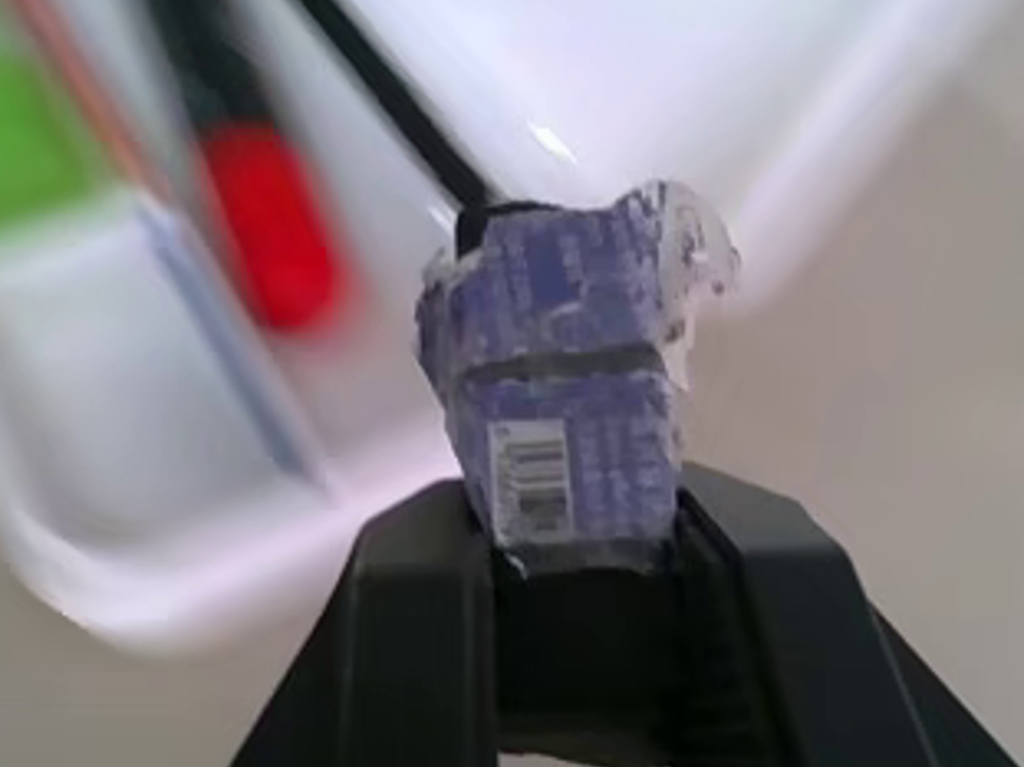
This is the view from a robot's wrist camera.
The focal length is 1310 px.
Give me the width of the small grey-purple stub located at (567, 373), please. Answer in a sentence. I'd say 0.019 m.
